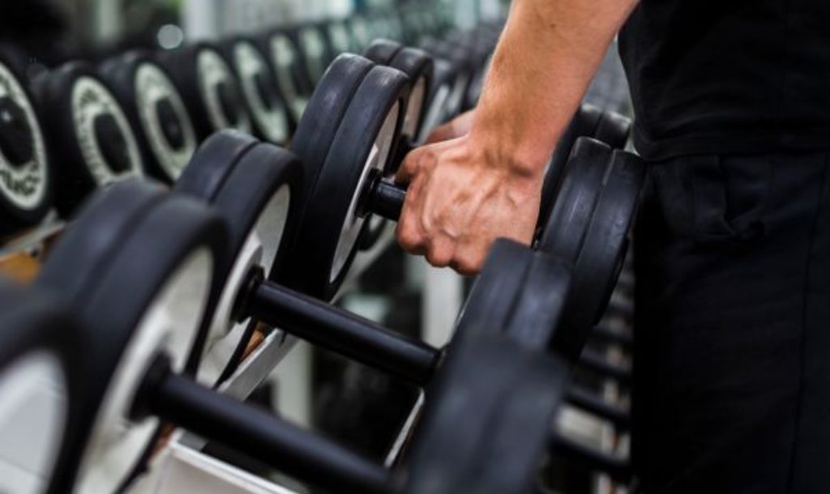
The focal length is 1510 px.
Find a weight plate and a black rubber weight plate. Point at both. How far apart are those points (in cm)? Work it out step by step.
Weight plate: at (248, 245), depth ≈ 100.6 cm
Black rubber weight plate: at (249, 210), depth ≈ 95.9 cm
Offset across the image ≈ 2.3 cm
Depth offset = 100.6 − 95.9 = 4.7 cm
Distance = √(offset across the image² + depth offset²) = √(2.3² + 4.7²) = 5.2 cm
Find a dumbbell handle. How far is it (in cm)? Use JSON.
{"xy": [338, 330], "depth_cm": 103.9}
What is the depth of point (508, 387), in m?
0.82
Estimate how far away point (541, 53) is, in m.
1.07
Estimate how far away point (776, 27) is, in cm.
112.6
